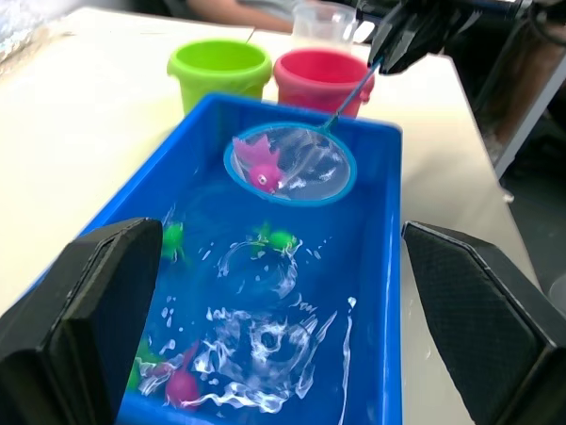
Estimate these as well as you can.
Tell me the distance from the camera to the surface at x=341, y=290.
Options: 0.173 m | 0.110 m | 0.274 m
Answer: 0.274 m
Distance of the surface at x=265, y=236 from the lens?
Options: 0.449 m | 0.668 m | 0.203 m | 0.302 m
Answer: 0.302 m
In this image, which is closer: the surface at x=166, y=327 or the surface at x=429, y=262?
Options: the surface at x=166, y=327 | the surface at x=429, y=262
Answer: the surface at x=429, y=262
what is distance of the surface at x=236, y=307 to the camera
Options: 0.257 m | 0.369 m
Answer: 0.257 m
